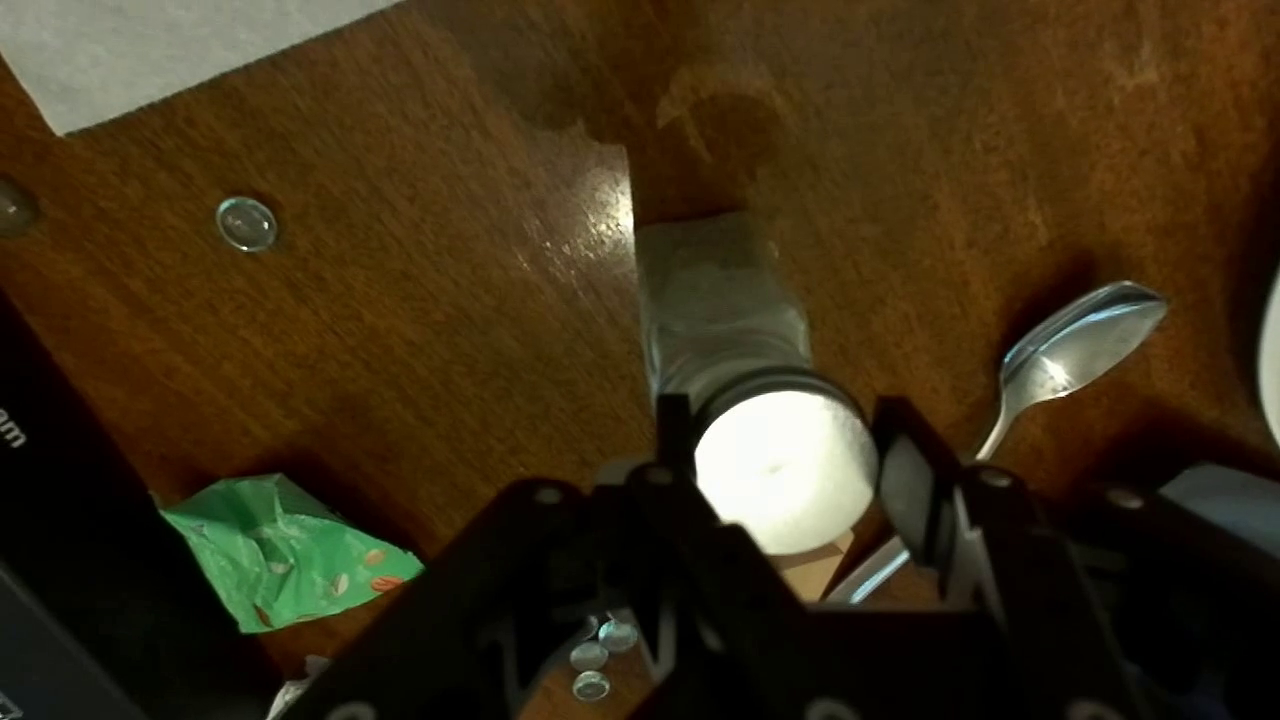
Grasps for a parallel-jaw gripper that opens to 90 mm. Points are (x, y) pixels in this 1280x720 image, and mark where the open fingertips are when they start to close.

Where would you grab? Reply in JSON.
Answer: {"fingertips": [[973, 294], [1114, 392]]}

